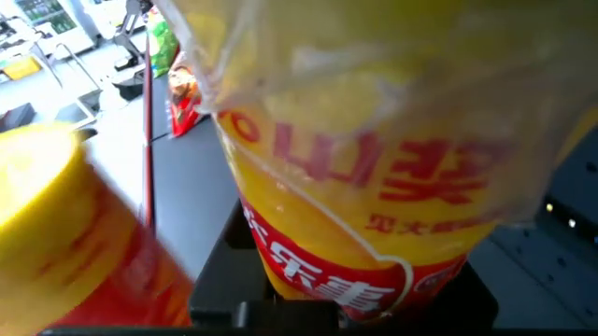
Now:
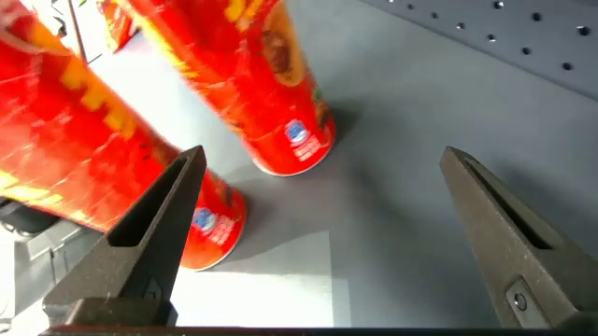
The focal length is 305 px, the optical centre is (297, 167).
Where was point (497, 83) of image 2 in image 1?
[524, 299]
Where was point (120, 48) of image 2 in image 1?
[182, 134]
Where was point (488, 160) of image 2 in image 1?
out of view
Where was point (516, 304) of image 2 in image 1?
on the gripper
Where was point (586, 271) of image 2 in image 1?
on the gripper
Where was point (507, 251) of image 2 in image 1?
on the gripper
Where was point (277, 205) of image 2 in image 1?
out of view
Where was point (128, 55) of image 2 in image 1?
[189, 141]
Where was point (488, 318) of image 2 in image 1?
out of view
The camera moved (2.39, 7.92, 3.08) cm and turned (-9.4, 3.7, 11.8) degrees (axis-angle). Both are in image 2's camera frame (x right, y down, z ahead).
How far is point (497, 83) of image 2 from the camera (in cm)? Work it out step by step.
Same point in image 1: (524, 299)
Lens distortion: small
Corrected for the turn = (524, 299) rotated by (9.4, -3.7, -11.8) degrees = (501, 197)
Disparity in y = 197 - 83 = 114 px
Pixels from centre = 197 - 167 = 30 px
Depth = (focal length × move down - pixels from centre × move ahead) / disparity = (305 × 7.92 - 30 × 3.08) / 114 = (2415.6 - 92.4) / 114 = 2323.2 / 114 = 20.4 cm
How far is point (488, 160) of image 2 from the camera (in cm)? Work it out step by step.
Same point in image 1: out of view, so can't triangulate
Depth ≈ 17.8 cm
